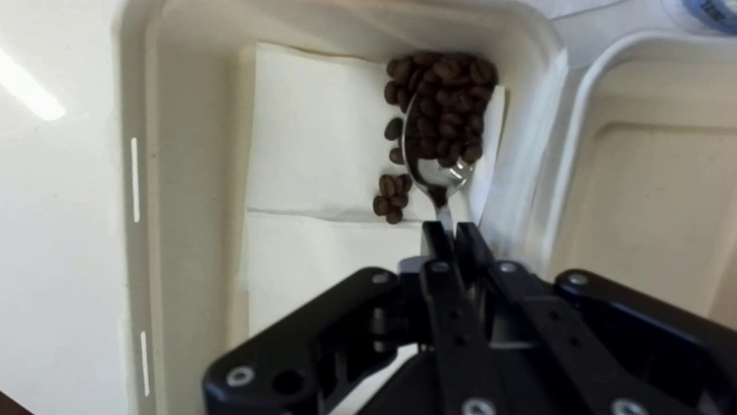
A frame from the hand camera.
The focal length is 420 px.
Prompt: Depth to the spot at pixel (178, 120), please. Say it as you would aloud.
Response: Seven inches.

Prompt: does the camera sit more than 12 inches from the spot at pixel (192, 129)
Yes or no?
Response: No.

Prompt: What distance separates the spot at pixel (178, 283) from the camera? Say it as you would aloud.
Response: Eight inches.

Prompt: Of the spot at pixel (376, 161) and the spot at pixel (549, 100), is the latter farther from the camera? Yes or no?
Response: No.

